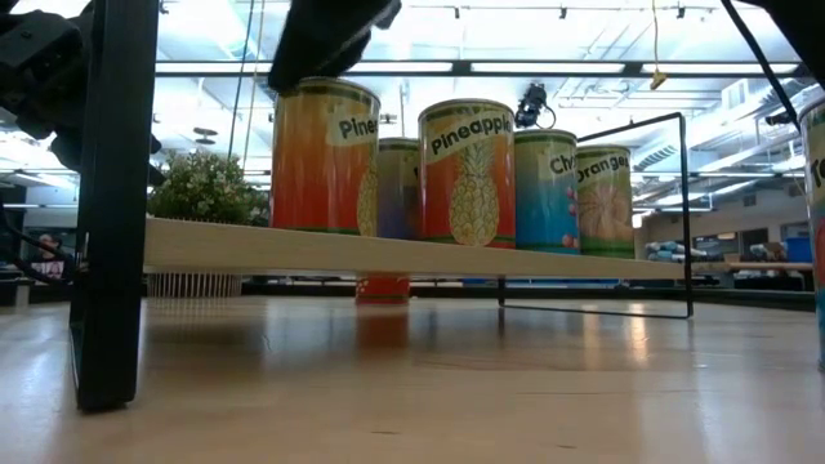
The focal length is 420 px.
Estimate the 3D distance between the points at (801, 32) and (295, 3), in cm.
41.5
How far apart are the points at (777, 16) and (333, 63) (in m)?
0.377
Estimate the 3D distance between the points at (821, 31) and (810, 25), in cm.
1.0
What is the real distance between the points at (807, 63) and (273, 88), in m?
0.445
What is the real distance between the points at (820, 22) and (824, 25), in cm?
0.4
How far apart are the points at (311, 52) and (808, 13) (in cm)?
40.4
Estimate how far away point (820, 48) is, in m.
0.351
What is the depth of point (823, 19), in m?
0.338
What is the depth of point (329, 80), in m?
0.309
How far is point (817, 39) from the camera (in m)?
0.348
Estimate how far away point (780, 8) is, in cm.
35.3
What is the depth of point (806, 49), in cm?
35.9
